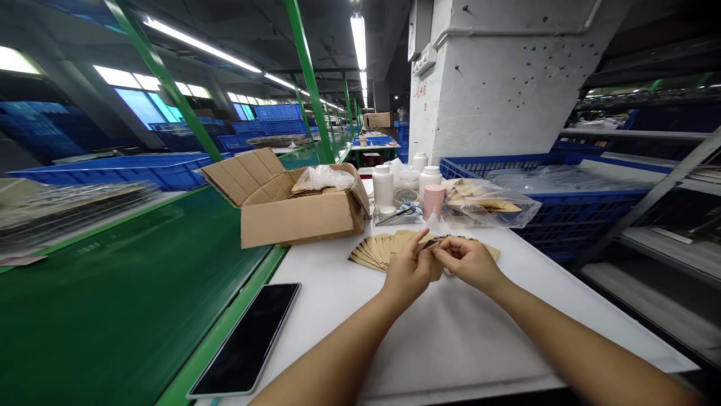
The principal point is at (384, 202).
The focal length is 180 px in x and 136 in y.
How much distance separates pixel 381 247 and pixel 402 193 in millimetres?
308

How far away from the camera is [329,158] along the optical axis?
1.079 metres

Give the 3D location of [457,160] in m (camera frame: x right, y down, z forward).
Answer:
(0.437, -0.330, 1.076)

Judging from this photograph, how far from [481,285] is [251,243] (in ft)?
1.293

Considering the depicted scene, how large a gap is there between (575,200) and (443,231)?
18.39 inches

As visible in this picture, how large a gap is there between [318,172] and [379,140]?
6.656ft

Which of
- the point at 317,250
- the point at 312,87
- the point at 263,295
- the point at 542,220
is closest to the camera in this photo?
the point at 263,295

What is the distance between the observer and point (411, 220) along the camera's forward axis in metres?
0.556

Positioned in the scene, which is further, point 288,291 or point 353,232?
point 353,232

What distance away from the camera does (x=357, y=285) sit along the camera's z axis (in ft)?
1.115

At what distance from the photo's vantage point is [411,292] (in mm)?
235

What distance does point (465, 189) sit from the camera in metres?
0.585

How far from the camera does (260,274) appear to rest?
1.263ft

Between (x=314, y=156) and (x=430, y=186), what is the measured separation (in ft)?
8.984

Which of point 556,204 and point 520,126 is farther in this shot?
point 520,126

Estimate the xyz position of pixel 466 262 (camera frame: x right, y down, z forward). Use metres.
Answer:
(0.113, 0.109, 0.248)

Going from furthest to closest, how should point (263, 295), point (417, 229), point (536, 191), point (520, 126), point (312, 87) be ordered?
point (520, 126), point (312, 87), point (536, 191), point (417, 229), point (263, 295)

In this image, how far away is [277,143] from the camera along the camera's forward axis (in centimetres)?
226.2

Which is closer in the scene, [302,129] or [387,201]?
[387,201]

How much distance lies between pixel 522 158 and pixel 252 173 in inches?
54.96

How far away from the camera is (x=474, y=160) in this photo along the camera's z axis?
1079 mm

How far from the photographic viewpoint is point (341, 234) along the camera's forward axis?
46.8 cm

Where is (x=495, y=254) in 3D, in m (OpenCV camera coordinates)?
(0.256, 0.157, 0.412)
